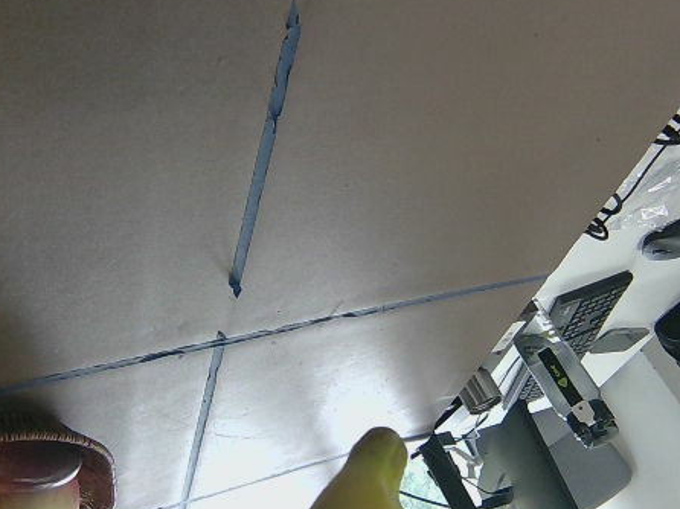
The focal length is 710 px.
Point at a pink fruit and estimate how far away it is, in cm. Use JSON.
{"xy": [12, 467], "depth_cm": 57.4}
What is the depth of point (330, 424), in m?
0.933
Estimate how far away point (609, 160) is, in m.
0.664
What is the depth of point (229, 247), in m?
0.549
